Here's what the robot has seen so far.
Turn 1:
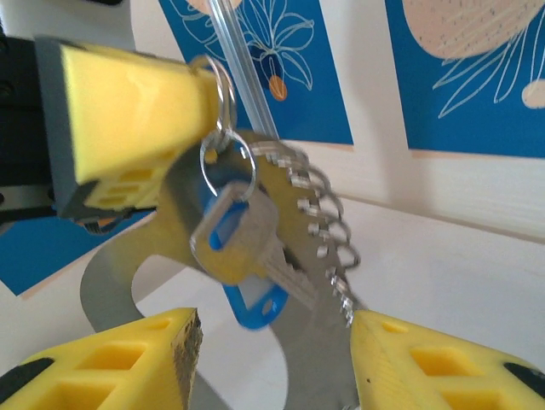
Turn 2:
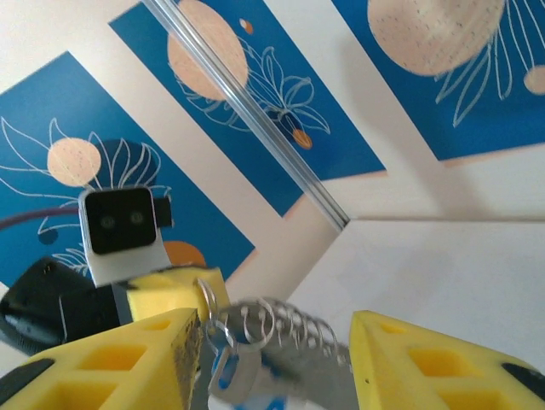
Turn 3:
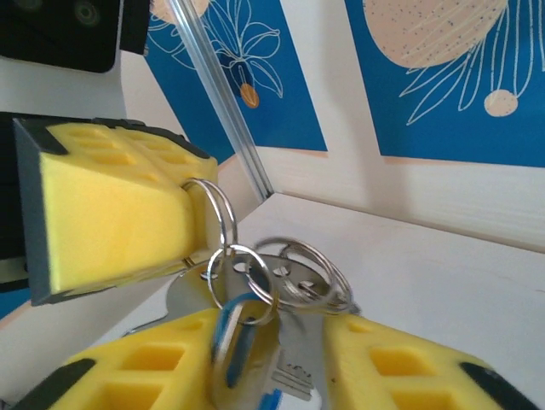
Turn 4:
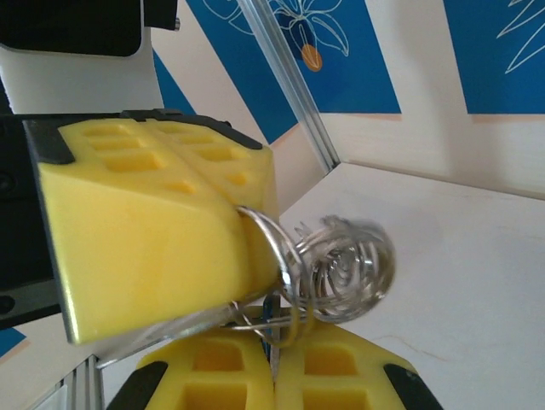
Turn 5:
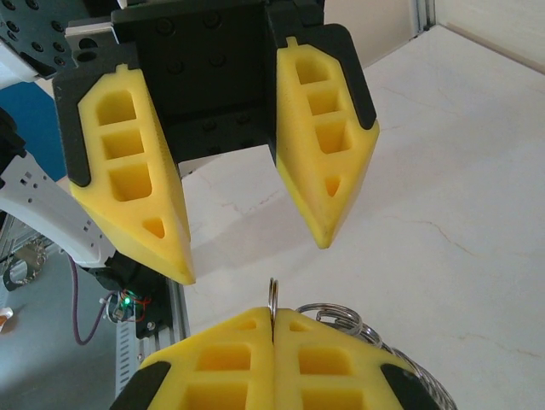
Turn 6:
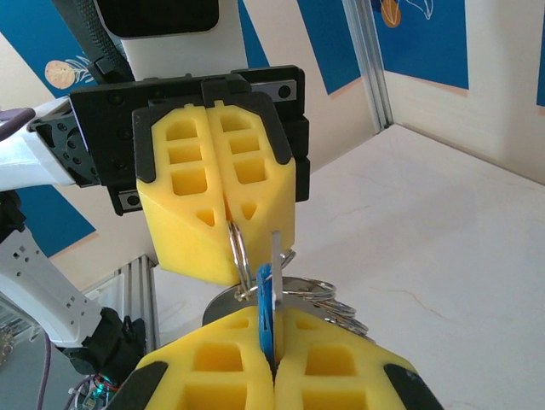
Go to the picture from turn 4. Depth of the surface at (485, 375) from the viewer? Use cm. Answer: 34.6 centimetres.
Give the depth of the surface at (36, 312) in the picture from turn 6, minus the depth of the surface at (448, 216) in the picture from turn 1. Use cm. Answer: -16.4 centimetres.
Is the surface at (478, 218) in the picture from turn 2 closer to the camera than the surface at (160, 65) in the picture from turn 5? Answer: No.
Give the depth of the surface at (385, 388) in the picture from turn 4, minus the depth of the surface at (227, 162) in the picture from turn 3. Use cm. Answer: -81.8 centimetres.
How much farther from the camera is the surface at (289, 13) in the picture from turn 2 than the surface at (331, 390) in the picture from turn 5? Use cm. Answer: 51.1 centimetres.
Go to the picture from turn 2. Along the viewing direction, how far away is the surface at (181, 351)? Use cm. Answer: 7.8 centimetres.
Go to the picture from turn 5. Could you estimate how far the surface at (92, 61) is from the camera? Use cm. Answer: 10.6 centimetres.
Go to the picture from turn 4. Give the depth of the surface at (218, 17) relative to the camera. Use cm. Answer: 68.7 centimetres.
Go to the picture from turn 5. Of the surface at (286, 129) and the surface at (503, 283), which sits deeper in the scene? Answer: The surface at (503, 283).
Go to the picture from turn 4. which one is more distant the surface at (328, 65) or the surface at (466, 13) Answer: The surface at (328, 65).
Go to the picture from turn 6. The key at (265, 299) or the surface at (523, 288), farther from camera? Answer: The surface at (523, 288).
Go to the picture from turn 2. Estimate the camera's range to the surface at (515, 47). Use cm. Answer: 38.0 centimetres.
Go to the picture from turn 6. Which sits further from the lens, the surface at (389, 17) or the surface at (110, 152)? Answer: The surface at (389, 17).
